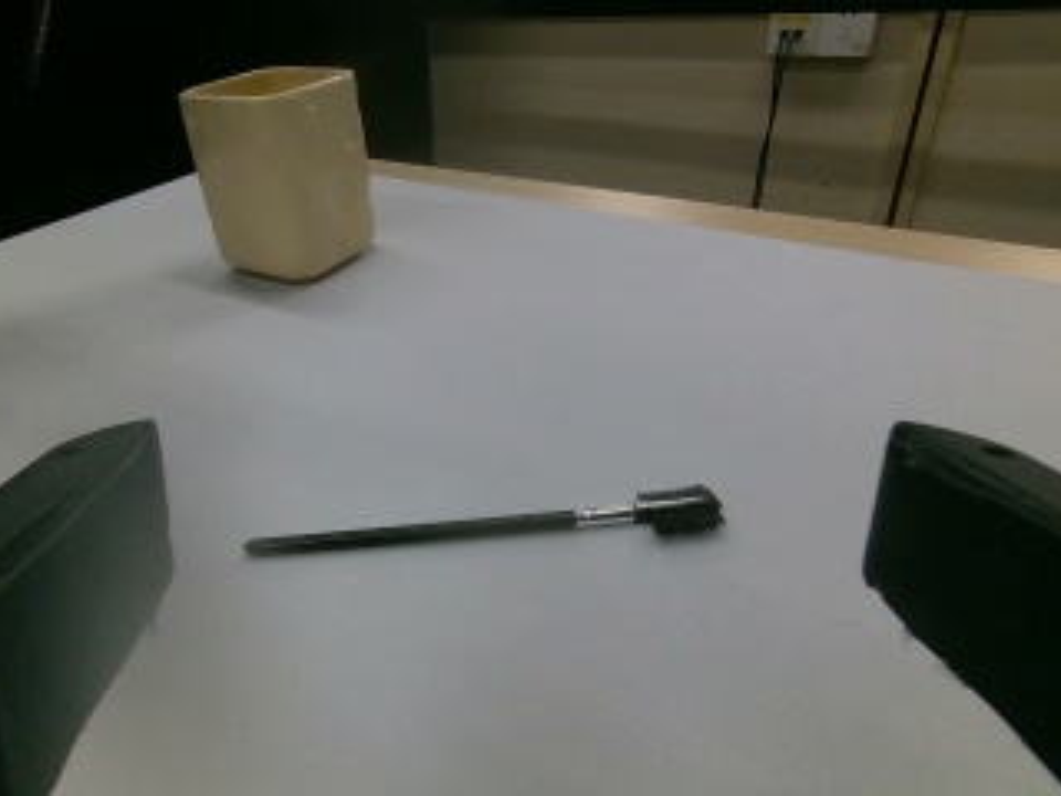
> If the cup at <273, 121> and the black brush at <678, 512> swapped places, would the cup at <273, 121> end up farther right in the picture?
Yes
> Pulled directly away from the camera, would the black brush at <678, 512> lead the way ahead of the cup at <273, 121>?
No
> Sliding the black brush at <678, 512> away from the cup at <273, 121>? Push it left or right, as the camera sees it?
Right
